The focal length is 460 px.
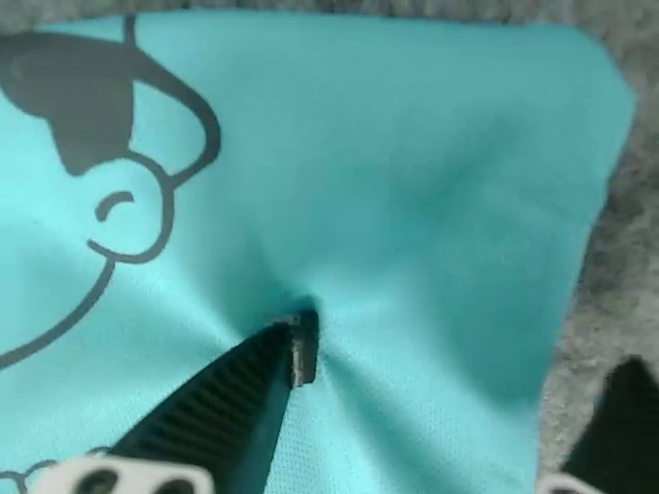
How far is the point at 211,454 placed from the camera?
3.27 inches

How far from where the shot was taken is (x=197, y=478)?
73 mm

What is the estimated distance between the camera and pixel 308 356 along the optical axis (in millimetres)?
124

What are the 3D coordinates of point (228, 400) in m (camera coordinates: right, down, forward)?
(-0.023, 0.031, 0.095)

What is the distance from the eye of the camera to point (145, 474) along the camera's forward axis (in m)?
0.071

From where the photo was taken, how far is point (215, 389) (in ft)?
0.317

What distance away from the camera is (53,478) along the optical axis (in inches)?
2.70

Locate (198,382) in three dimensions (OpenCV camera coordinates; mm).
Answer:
(-29, 28, 97)

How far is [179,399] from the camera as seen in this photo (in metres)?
0.092

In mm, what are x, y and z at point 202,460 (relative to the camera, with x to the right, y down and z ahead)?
(-24, 37, 81)

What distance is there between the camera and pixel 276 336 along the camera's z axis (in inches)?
4.57

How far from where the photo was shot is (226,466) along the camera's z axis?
0.268 ft
